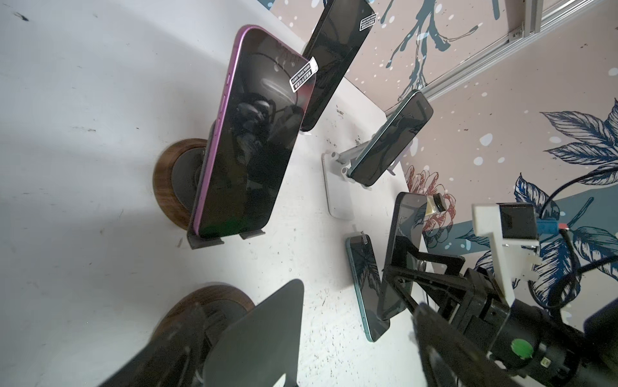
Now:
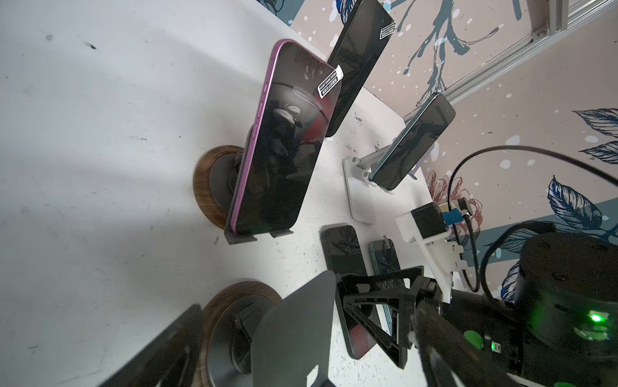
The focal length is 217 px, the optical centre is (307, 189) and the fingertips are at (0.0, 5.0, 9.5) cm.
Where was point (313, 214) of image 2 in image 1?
[289, 211]
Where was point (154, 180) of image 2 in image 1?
[105, 177]
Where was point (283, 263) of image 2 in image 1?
[255, 264]
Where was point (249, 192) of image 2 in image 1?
[214, 192]
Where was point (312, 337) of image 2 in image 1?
[281, 345]
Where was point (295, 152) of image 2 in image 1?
[265, 149]
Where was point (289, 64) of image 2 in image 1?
[257, 54]
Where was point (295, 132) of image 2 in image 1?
[265, 128]
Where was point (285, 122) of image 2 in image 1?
[254, 117]
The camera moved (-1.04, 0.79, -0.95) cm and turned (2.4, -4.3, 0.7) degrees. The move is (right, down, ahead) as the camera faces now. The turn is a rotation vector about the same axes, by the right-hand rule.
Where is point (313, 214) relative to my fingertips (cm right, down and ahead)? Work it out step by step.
In image 1: (289, 211)
Lens distortion: small
With the camera's turn undone = (289, 211) rotated by (-2.4, 4.3, -0.7) degrees = (306, 220)
Disparity in x = 306 − 313 = -7 px, too small to triangulate
Estimated depth ≈ 30.3 cm
Right of the camera ≈ 0.9 cm
Down from the camera ≈ 3.3 cm
Offset = (right, down, depth) − fingertips = (0.9, 3.3, 30.3) − (0.0, 5.0, 9.5) = (0.9, -1.7, 20.8) cm
Between the fingers? no
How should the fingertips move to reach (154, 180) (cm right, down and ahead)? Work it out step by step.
In image 1: (105, 177)
Lens distortion: small
With the camera's turn undone = (105, 177) rotated by (-2.4, 4.3, -0.7) degrees = (134, 189)
Disparity in x = 134 − 154 = -20 px
Pixels from centre = 134 − 307 = -173 px
Depth = (focal length × move right − pixels from centre × move ahead) / disparity = (217 × (-1.04) − (-173) × (-0.95)) / (-20) = (-225.68 − 164.35) / (-20) = -390.03 / (-20) = 19.5 cm
Right of the camera = (x − centre x) × depth / focal length = (154 − 307) × 19.5 / 217 = -13.7 cm
Down from the camera = (y − centre y) × depth / focal length = (180 − 189) × 19.5 / 217 = -0.8 cm
Offset = (right, down, depth) − fingertips = (-13.7, -0.8, 19.5) − (0.0, 5.0, 9.5) = (-13.7, -5.8, 10.0) cm
Between the fingers? no
